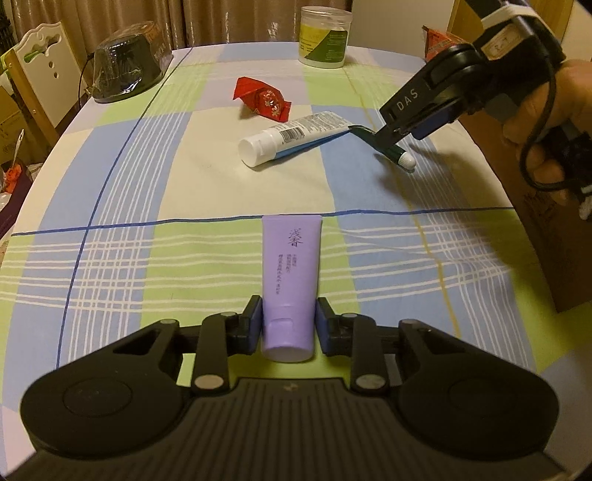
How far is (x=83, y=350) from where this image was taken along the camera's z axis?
13.8 centimetres

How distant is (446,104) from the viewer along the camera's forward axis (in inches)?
6.13

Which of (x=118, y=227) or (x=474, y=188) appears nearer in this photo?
(x=118, y=227)

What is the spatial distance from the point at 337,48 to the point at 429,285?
0.377 metres

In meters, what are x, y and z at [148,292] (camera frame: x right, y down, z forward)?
(-0.097, 0.039, 0.169)

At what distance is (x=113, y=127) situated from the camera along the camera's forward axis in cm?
27.8

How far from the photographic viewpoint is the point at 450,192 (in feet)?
0.787

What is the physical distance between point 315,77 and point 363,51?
8.20 inches

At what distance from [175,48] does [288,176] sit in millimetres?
1310

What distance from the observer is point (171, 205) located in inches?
8.35

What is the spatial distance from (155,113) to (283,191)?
214mm

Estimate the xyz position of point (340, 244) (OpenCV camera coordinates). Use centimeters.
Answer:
(3.6, 0.5, 19.9)

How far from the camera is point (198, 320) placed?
16.1cm

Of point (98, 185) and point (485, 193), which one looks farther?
point (485, 193)

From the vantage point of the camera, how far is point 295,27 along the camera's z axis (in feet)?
3.546

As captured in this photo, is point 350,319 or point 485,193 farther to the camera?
point 485,193

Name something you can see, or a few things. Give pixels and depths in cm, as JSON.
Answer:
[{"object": "purple tube", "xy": [291, 274], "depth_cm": 14.5}]

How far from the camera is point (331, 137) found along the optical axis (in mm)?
272
